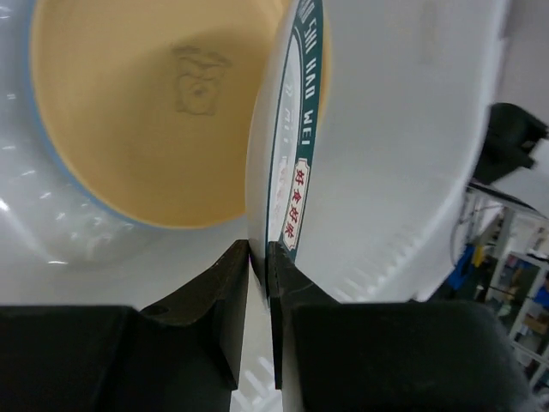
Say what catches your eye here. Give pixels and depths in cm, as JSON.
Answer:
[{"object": "yellow plate", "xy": [146, 112], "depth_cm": 21.0}]

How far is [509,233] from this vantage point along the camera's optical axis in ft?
4.254

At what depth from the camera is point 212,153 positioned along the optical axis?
25.1 cm

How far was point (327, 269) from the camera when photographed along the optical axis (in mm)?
260

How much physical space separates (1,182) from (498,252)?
1610 millimetres

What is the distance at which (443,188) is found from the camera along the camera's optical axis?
279 mm

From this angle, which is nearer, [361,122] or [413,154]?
[413,154]

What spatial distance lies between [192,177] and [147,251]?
7.4 centimetres

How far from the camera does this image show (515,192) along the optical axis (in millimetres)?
389

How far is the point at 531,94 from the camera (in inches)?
24.14

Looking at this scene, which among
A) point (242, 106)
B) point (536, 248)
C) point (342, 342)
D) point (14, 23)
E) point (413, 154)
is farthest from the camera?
point (536, 248)

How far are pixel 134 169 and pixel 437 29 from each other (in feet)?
0.781

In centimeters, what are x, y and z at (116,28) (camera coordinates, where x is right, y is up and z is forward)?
(-8.7, 9.9, 18.0)

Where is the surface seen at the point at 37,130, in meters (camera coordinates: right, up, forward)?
(-0.137, 0.046, 0.190)

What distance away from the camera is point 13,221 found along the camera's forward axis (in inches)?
7.73

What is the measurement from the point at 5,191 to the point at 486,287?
4147mm

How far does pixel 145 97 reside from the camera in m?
0.206

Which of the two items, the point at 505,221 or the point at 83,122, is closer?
the point at 83,122
